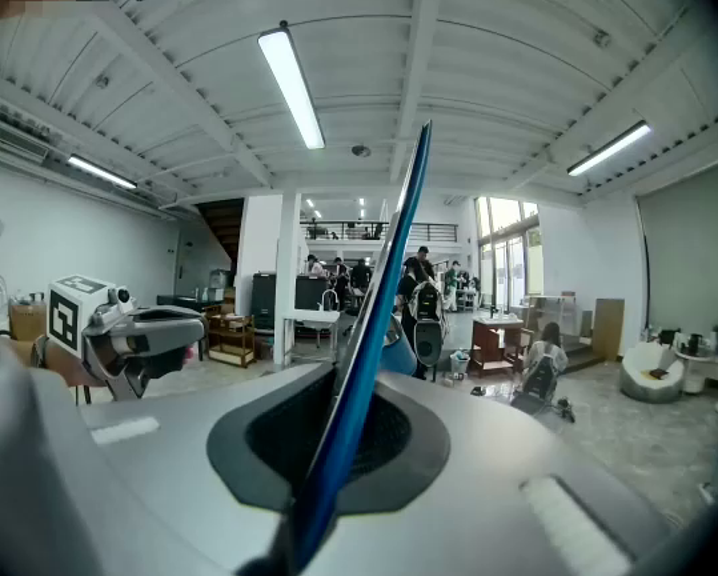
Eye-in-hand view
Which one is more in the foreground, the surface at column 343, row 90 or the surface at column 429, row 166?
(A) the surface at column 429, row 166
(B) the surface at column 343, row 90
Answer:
B
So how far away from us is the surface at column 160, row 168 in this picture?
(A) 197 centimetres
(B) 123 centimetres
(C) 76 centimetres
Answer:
A
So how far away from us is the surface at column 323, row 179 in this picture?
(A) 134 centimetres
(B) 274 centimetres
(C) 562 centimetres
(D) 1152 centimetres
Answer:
B
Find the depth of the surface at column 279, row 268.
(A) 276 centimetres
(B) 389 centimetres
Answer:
A
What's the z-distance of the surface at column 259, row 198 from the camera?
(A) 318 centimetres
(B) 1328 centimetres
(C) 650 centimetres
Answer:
A
